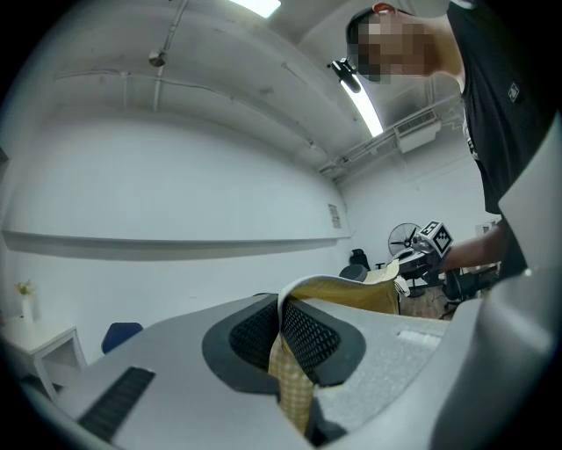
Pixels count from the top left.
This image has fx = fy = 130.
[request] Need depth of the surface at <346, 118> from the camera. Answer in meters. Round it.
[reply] 1.9 m.
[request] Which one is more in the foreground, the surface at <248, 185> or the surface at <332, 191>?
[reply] The surface at <248, 185>.
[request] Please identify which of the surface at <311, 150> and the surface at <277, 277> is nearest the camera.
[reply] The surface at <277, 277>.
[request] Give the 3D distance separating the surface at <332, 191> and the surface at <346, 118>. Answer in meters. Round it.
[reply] 1.7 m.
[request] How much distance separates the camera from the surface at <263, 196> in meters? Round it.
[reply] 1.7 m.
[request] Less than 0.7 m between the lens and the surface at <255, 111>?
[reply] No.
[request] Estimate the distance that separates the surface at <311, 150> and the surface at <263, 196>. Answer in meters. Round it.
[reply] 1.5 m.
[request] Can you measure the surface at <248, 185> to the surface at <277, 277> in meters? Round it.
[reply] 1.2 m.
